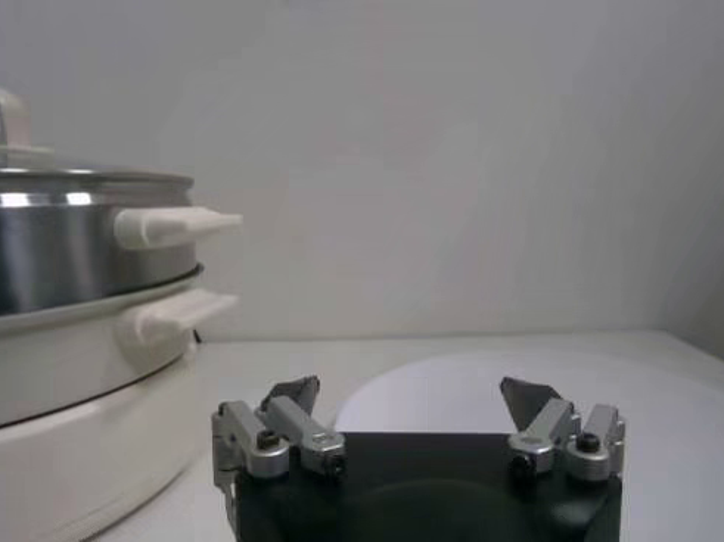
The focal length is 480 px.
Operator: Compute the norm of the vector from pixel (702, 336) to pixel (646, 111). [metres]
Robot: 0.328 metres
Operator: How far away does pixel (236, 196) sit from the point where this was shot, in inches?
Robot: 26.8 inches
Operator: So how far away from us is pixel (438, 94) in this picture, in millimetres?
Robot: 624 millimetres
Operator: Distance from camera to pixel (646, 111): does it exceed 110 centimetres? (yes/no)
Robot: No
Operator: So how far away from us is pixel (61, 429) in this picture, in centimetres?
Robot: 27.4 centimetres
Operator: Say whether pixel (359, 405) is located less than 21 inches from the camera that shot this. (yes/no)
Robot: Yes
